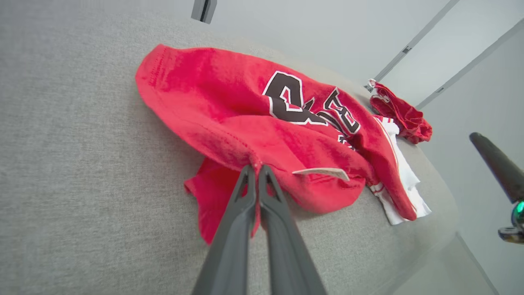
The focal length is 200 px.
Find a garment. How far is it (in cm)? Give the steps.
Location: (390, 105)
Endpoints: (371, 96), (430, 137)
Size in the image = √((430 − 371)² + (137 − 96)²) = 72 px
Physical size ≈ 17.1 cm
Distance from the camera = focal length × physical size / size in the image = 200 × 17.1 / 72 = 47.5 cm
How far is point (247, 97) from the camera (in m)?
0.205
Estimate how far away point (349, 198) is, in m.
0.224
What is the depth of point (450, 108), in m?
0.999
